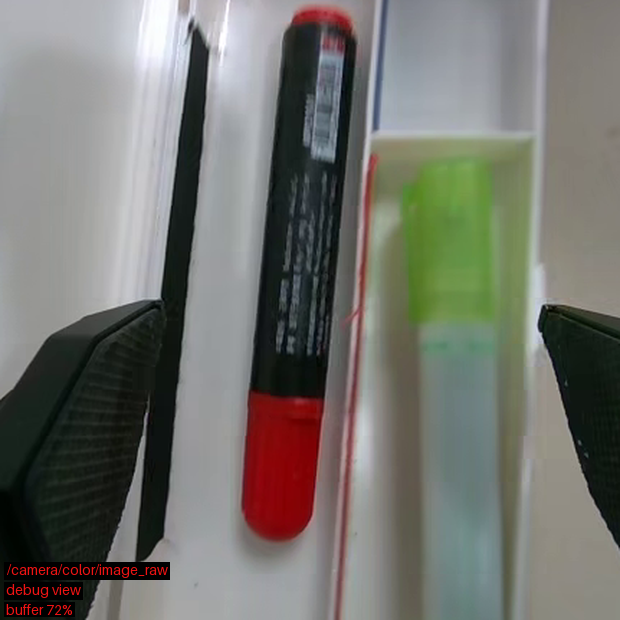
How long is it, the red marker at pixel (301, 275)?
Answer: 13 centimetres
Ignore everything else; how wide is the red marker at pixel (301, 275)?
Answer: 2 centimetres
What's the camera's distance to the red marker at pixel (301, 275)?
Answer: 14 centimetres
